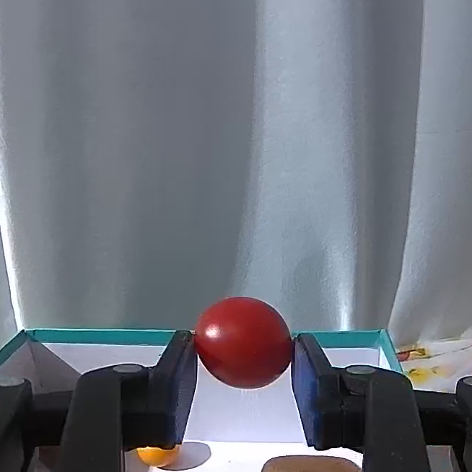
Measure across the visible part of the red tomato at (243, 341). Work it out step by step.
Real span ~ 2.3 cm
Opposite edges: (212, 373), (275, 310)
Span in the image = sqrt((275 - 212)**2 + (373 - 310)**2) = 89 px
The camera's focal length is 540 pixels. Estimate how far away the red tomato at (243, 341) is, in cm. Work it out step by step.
Distance = focal length * real span / span in the image = 540 * 2.3 / 89 = 14.0 cm
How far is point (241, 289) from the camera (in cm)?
48.1
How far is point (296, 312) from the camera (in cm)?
48.9
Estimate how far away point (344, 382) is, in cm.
10.1
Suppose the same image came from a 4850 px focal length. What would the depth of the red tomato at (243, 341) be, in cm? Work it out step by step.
Distance = focal length * real span / span in the image = 4850 * 2.3 / 89 = 125.3 cm
